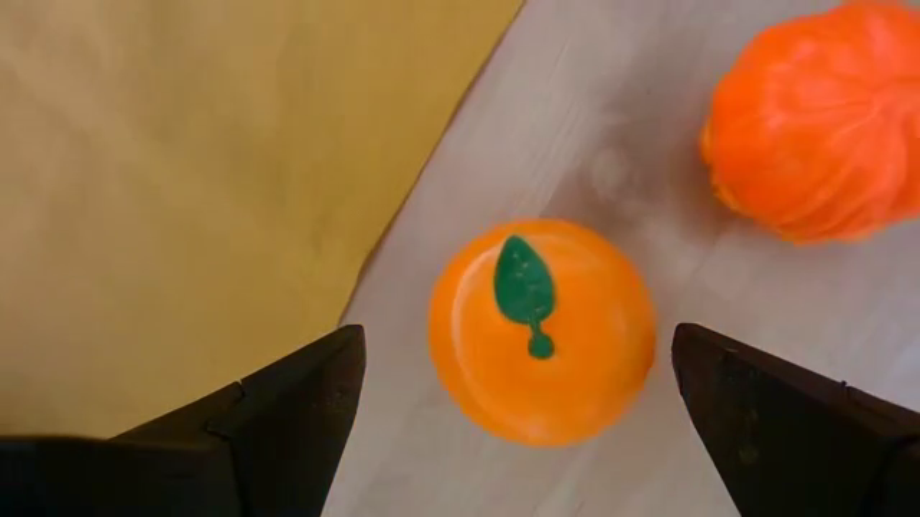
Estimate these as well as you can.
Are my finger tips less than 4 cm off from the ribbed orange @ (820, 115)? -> no
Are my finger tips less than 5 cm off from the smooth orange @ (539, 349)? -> yes
